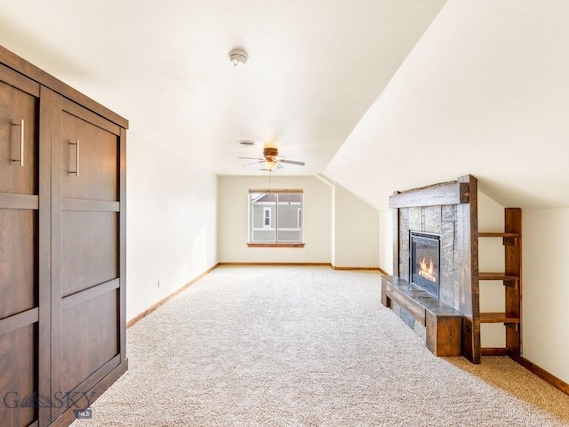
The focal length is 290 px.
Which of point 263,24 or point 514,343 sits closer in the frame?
point 263,24

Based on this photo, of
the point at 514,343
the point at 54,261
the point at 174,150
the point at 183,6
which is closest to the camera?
the point at 183,6

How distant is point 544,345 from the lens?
95.3 inches

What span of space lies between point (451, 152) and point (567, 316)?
1560 mm

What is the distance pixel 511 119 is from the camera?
1729mm

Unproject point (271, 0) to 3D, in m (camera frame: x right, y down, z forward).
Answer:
(-0.06, -0.99, 1.36)

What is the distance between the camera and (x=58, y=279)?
5.95ft

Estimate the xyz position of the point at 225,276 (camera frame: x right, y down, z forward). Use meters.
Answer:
(-1.26, 1.35, 6.37)

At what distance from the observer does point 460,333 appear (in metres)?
2.73

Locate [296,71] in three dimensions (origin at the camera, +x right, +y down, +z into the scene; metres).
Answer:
(0.09, -0.99, 2.05)

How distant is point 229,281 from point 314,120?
12.9 ft

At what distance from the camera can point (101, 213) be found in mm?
2227

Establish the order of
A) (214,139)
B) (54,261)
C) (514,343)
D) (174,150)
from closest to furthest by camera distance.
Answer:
(54,261) → (514,343) → (214,139) → (174,150)

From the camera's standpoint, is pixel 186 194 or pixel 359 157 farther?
pixel 186 194

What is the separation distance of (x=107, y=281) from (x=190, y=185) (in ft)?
11.5

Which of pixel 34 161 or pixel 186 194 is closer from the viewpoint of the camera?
pixel 34 161

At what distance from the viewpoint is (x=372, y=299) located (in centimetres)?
459

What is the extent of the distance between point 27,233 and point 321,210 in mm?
6444

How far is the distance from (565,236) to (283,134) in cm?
286

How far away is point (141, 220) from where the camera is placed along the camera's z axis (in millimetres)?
3794

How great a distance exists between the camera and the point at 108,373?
7.51ft

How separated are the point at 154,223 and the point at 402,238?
355cm

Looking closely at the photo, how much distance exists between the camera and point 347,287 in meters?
5.34
